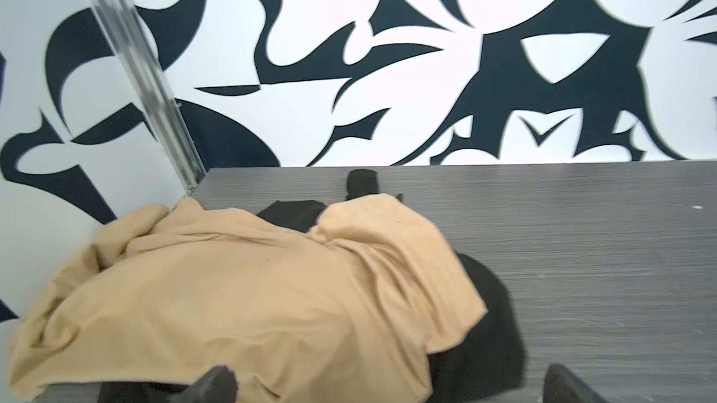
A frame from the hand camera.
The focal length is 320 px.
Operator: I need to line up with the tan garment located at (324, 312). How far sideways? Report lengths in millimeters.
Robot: 42 mm left, roughly.
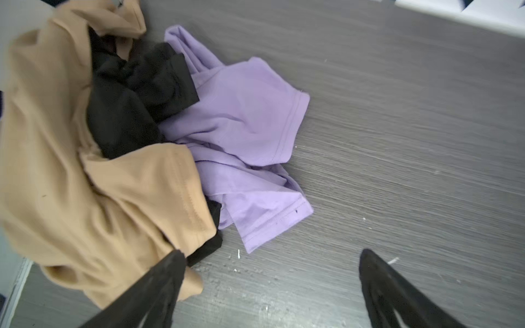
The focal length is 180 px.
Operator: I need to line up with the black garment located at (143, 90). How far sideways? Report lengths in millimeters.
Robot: 119 mm left, roughly.
